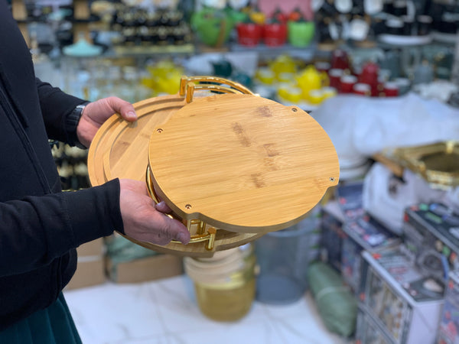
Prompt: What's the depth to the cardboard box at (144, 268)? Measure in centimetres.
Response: 308.0 cm

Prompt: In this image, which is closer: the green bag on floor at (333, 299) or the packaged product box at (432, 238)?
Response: the packaged product box

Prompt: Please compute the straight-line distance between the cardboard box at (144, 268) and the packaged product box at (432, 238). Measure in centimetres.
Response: 125.0 cm

